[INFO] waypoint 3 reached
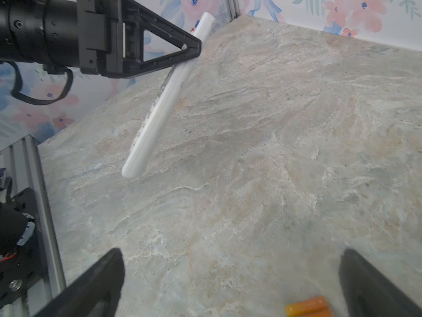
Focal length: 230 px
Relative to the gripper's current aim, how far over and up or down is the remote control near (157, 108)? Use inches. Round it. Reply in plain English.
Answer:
Roughly 3 in to the left and 0 in up.
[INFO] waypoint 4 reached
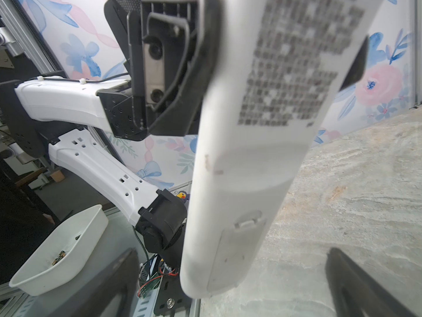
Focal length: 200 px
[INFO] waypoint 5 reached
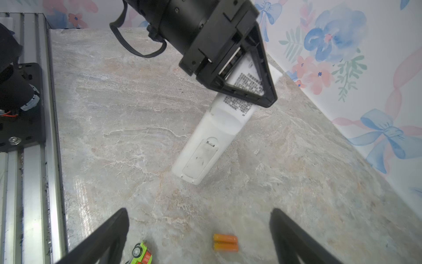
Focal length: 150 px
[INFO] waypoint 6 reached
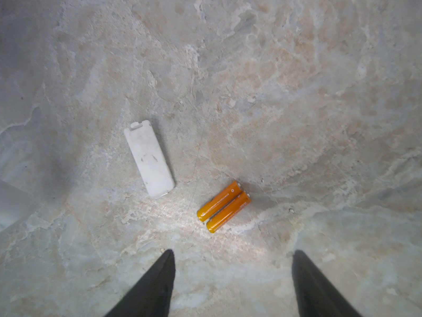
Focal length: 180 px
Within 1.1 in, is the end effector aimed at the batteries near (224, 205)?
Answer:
yes
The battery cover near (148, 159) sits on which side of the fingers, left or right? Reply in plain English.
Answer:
Looks like left.
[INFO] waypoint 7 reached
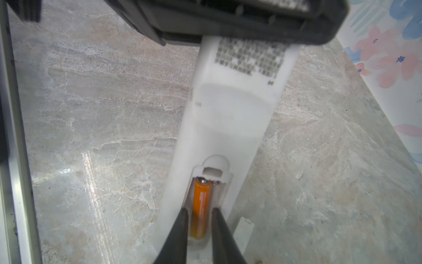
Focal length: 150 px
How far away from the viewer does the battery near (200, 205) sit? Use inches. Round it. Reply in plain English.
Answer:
Roughly 4 in from the viewpoint.
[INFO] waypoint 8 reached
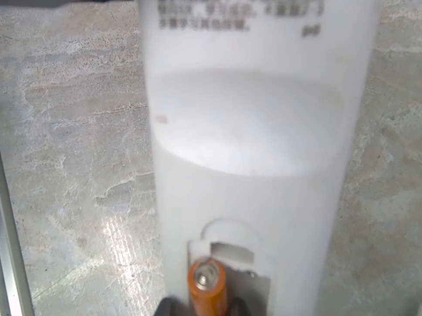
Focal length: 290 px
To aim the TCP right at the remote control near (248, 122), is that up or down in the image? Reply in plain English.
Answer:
Up in the wrist-cam view.
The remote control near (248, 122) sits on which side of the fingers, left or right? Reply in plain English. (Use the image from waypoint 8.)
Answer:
right
